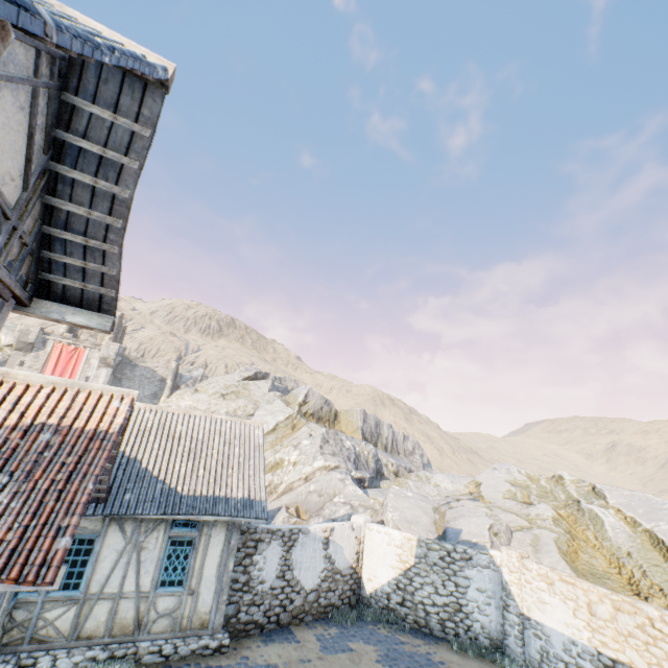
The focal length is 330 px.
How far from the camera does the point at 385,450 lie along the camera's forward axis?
36.8 m

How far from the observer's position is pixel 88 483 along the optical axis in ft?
19.8

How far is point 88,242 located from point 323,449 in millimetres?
23254

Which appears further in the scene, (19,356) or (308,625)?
(19,356)

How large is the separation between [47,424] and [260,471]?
685 centimetres

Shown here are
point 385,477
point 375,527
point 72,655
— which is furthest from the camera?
point 385,477

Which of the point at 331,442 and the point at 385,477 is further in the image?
the point at 385,477

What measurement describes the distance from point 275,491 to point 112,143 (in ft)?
76.6

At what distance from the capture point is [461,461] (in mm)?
70250

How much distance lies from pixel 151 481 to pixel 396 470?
2563 cm

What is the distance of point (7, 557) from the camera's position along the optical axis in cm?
474

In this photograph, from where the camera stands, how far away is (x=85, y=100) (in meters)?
4.26

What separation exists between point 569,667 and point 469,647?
3.03 meters

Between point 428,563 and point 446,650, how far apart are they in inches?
96.8

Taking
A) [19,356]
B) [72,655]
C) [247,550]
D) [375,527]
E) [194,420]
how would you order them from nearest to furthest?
[72,655] → [247,550] → [194,420] → [375,527] → [19,356]

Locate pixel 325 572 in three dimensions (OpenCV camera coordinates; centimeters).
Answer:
(-34, 901, 1262)

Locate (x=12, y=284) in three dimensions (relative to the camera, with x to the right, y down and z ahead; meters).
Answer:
(-4.11, -0.63, 4.26)

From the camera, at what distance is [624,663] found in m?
8.56

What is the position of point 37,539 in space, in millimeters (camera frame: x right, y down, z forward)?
(-4518, 3121, 5082)

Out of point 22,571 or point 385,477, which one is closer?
point 22,571

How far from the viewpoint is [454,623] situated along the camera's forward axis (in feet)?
38.9

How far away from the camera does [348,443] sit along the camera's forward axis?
95.0ft

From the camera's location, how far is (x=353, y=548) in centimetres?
1366
